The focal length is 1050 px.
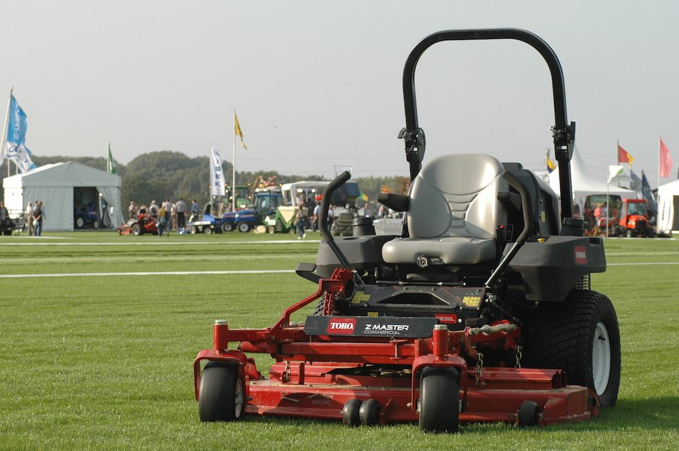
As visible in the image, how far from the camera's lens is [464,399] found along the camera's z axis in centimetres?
597

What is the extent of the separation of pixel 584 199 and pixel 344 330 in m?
54.6

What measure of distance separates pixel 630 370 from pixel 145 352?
14.2ft

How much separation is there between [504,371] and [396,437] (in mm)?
958

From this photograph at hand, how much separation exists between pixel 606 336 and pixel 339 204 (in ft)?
172

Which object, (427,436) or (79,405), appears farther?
(79,405)

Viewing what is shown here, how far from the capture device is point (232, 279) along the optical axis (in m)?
19.6

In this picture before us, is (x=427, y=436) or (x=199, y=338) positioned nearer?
(x=427, y=436)

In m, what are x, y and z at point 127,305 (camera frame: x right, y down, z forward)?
(-2.93, 1.11, 14.52)

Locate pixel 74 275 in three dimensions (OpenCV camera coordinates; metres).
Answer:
(-5.18, 0.98, 20.52)

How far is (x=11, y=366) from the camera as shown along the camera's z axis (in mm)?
8750

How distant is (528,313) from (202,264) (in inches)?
705

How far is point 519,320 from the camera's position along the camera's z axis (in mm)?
7289

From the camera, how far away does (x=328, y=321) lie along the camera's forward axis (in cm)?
662

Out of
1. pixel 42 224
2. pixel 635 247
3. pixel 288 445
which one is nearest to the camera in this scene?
pixel 288 445

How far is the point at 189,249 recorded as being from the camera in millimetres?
33469

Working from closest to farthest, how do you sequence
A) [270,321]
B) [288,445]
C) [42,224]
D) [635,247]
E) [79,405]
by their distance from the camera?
[288,445] < [79,405] < [270,321] < [635,247] < [42,224]

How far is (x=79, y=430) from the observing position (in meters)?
6.07

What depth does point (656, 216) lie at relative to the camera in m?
61.1

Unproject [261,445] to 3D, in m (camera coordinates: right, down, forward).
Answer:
(-0.42, 1.18, 5.63)

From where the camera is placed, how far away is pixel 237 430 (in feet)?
19.8

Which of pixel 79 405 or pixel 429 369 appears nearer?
pixel 429 369

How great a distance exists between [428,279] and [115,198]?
54.5 m
